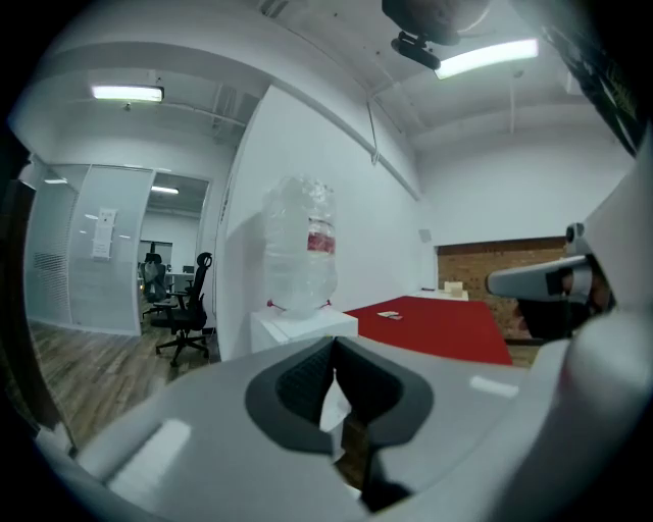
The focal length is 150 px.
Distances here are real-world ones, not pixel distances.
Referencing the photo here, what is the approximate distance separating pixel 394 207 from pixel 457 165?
1.526 meters

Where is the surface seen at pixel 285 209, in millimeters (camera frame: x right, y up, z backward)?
(-133, 156, -442)

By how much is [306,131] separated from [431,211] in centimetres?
204.8

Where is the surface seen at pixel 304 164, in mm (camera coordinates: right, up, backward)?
(-134, 527, -753)

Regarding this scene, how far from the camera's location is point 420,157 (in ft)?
6.739

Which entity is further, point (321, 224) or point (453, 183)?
point (453, 183)

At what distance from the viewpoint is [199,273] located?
132.0cm

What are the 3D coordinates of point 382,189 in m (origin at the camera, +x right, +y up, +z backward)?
(0.486, 0.666, -1.304)

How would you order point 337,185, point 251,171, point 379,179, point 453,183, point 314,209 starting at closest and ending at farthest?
point 314,209 < point 251,171 < point 337,185 < point 379,179 < point 453,183

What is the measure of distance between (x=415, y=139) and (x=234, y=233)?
2810mm

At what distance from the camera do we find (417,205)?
6.651 feet

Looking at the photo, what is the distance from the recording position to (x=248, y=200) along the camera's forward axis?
0.566 metres

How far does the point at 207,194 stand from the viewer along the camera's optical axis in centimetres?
175.4

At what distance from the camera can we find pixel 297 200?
441 millimetres

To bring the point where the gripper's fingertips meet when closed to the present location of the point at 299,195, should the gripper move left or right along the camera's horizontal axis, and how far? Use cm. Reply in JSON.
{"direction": "left", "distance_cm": 9.8}

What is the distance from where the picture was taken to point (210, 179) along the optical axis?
69.21 inches

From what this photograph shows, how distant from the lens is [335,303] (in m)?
0.880

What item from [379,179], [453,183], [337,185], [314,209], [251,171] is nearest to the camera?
[314,209]

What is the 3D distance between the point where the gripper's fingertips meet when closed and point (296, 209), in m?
0.404

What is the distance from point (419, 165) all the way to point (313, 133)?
85.55 inches

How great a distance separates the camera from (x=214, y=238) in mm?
1871

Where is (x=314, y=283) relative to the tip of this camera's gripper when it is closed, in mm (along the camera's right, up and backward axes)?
(-52, -15, -347)

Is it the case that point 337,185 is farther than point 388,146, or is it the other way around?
point 388,146

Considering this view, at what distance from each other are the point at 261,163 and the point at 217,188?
193.0 cm

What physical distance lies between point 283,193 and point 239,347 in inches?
23.32

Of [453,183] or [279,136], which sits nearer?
[279,136]

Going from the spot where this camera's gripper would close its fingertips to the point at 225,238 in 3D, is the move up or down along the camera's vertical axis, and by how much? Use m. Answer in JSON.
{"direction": "up", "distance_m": 0.140}
